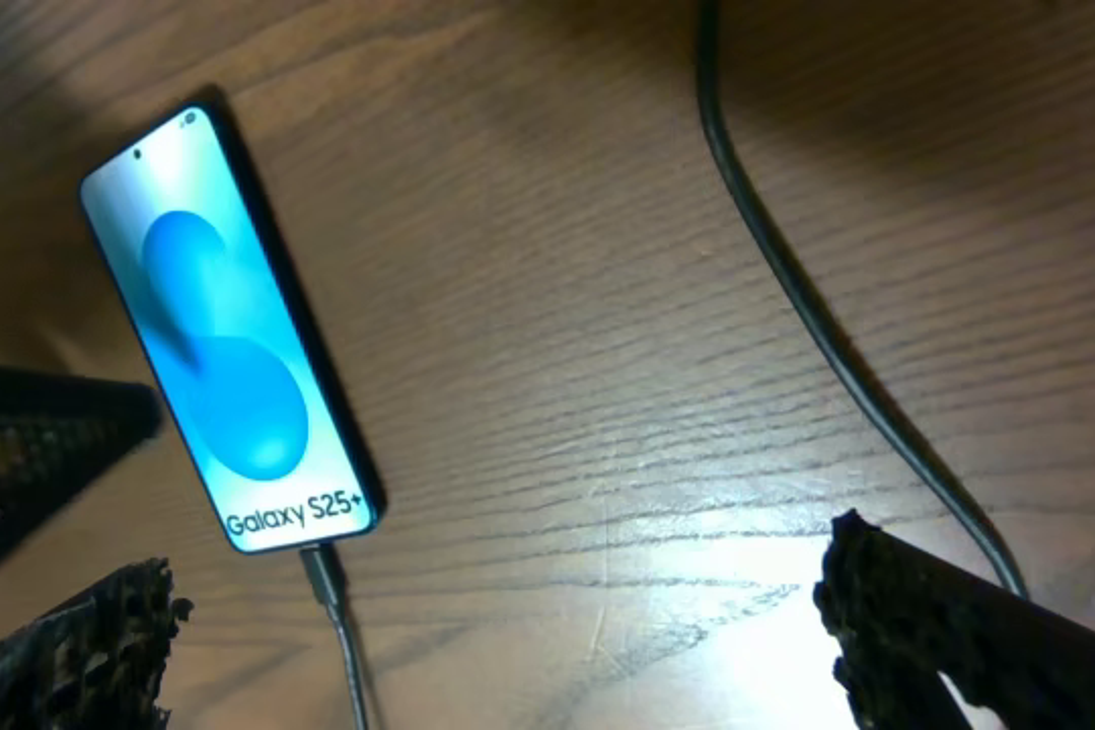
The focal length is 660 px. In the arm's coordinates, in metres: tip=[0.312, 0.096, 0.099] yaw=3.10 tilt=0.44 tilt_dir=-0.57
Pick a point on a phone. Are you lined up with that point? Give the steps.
Phone: pixel (175, 201)
Going straight down, the gripper lands at: (610, 406)
Gap right in the picture ≈ -0.149 m
Gap up in the picture ≈ 0.060 m
Picture right, in the arm's axes = (cos(yaw), sin(yaw)) = (cos(3.10), sin(3.10)) = (-0.999, 0.042)
Picture up, in the arm's axes = (-sin(yaw), cos(yaw)) = (-0.042, -0.999)
Move = gap right × picture right + gap up × picture up = -0.149 × (-0.999, 0.042) + 0.060 × (-0.042, -0.999) = (0.146, -0.066) m
Goal = tip + move = (0.312, 0.096) + (0.146, -0.066) = (0.458, 0.030) m
Length of the move = √(0.146² + (-0.066)²) = 0.160 m
Lined up (within 0.02 m)? 0.160 ≥ 0.02, so no
